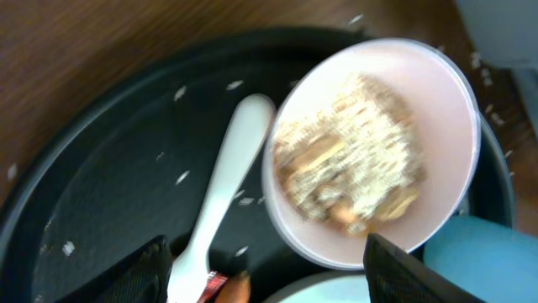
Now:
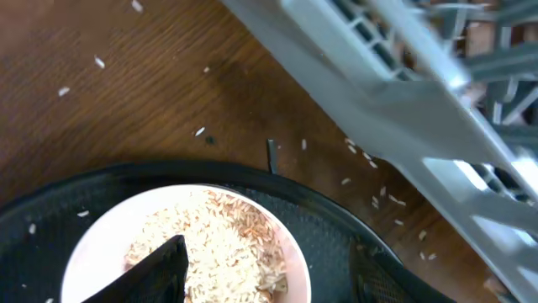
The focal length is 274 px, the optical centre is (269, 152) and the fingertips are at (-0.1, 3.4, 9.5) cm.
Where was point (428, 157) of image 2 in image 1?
out of view
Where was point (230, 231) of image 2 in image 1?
[385, 116]
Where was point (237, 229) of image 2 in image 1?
[391, 115]
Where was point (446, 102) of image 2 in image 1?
out of view
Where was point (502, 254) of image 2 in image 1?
out of view
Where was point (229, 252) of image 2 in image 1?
[384, 135]
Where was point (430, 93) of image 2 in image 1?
out of view
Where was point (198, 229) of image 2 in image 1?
[357, 110]
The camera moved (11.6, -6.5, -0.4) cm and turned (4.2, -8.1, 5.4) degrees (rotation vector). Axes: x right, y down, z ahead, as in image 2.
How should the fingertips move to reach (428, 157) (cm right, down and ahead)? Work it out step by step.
Match in image 1: out of view, so can't triangulate
Depth ≈ 12.0 cm
Right of the camera = (x - centre x) * depth / focal length = (428 - 269) * 12.0 / 274 = 7.0 cm
Down from the camera = (y - centre y) * depth / focal length = (157 - 152) * 12.0 / 274 = 0.2 cm
From the fingertips = (right, down, depth) - fingertips = (7.0, 0.2, 12.0) - (-0.1, 3.4, 9.5) = (7.1, -3.2, 2.5) cm
Between the fingers? no
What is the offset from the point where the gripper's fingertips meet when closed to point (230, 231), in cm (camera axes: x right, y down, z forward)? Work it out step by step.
Match in image 1: (385, 116)
Lens distortion: small
Corrected for the turn = (385, 116) rotated by (-4.2, 8.1, -5.4) degrees = (429, 121)
Shift in x = 429 - 230 = 199 px
Pixels from centre = 429 - 269 = 160 px
Depth = (focal length * move right - pixels from centre * move ahead) / shift = (274 * 11.6 - 160 * (-0.4)) / 199 = (3178.4 - (-64)) / 199 = 3242.4 / 199 = 16.3 cm
Right of the camera = (x - centre x) * depth / focal length = (230 - 269) * 16.3 / 274 = -2.3 cm
Down from the camera = (y - centre y) * depth / focal length = (231 - 152) * 16.3 / 274 = 4.7 cm
From the fingertips = (right, down, depth) - fingertips = (-2.3, 4.7, 16.3) - (-0.1, 3.4, 9.5) = (-2.2, 1.3, 6.8) cm
Between the fingers? no
